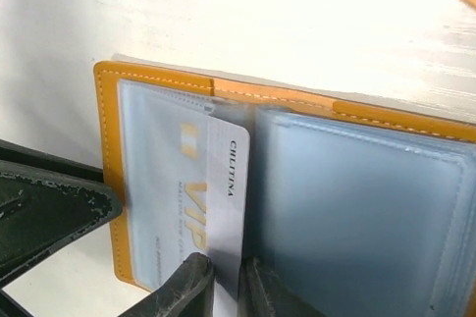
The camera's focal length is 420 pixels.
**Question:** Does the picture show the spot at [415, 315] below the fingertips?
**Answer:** Yes.

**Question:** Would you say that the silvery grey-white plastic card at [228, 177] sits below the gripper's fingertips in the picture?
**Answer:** No.

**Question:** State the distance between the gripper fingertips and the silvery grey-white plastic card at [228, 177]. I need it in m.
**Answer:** 0.034 metres away.

